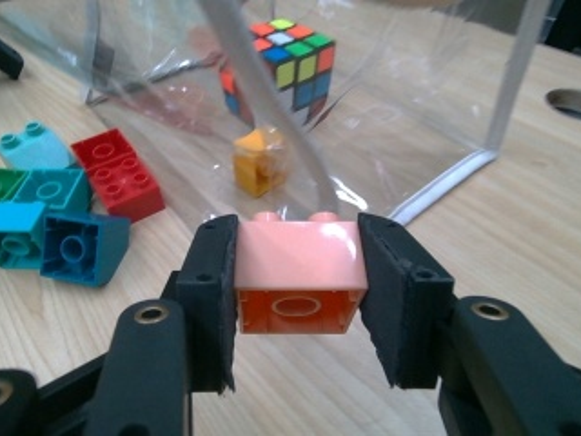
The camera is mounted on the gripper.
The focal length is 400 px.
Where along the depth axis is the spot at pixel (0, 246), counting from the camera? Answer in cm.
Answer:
19.6 centimeters
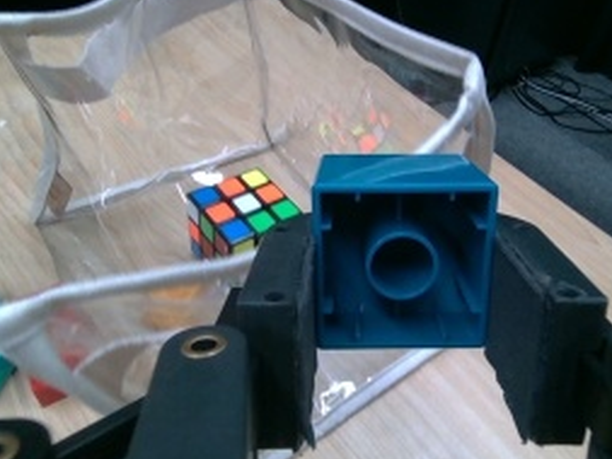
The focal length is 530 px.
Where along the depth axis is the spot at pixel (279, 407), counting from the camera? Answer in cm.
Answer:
7.4 centimeters
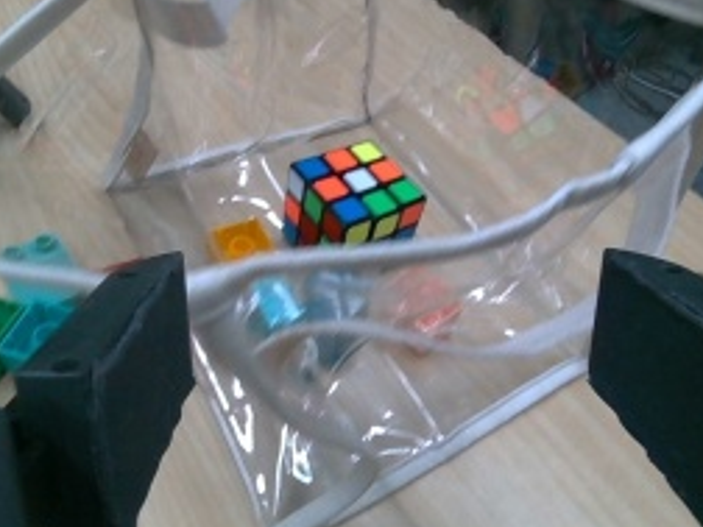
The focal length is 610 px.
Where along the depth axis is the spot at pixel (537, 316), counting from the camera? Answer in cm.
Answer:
36.2 centimeters
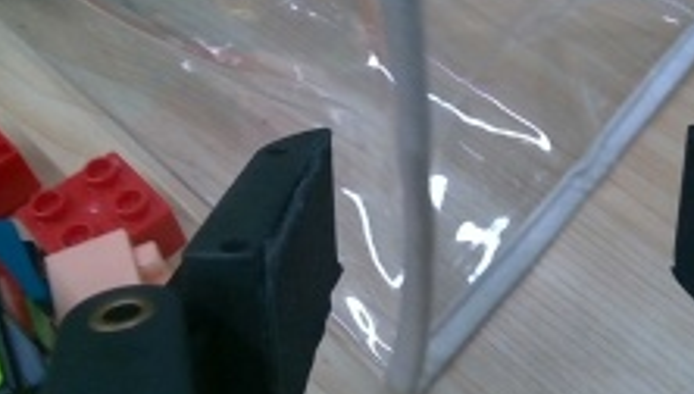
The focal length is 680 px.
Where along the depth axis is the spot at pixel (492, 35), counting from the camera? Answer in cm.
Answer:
26.6 centimeters
